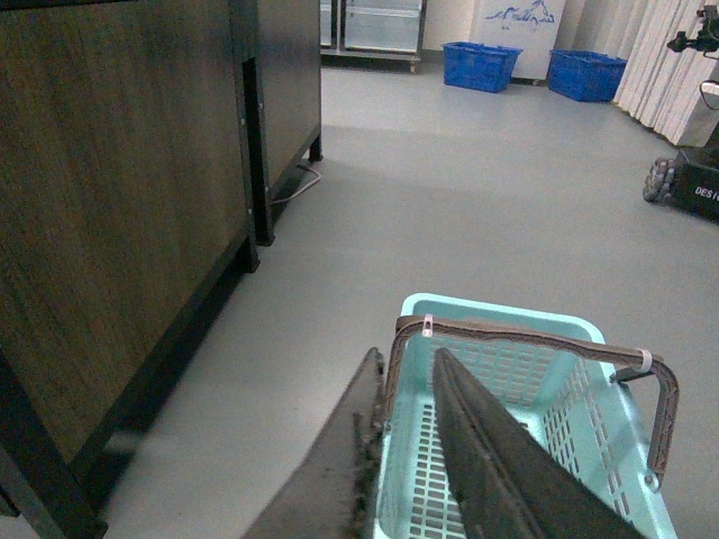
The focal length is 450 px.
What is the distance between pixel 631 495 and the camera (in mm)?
456

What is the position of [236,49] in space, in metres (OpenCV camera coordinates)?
(-0.239, -0.441, 0.869)

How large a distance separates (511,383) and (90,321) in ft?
1.997

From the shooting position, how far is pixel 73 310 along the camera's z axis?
19.00 inches

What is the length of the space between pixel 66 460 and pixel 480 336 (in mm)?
475

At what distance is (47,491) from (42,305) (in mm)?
199

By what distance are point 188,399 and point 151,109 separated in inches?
17.71

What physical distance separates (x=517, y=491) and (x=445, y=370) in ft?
0.100

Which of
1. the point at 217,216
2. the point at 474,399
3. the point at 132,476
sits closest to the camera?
the point at 474,399

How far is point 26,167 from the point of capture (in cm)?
40.8

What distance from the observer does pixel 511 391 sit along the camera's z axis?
73.5cm

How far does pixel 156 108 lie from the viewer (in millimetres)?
614

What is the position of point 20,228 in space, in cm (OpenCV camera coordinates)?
(-31.1, -4.3, 40.8)

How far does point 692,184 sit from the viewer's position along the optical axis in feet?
4.500

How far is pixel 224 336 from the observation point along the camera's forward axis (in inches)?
33.95

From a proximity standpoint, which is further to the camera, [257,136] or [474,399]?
[257,136]

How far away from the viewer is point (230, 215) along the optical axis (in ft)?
3.080

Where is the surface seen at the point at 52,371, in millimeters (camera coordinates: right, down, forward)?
(-317, 99, 459)

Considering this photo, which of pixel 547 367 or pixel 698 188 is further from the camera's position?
pixel 698 188

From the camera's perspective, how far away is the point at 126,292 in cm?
57.8

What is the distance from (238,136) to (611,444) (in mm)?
838

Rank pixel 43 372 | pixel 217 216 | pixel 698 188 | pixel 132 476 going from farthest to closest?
pixel 698 188 → pixel 217 216 → pixel 132 476 → pixel 43 372
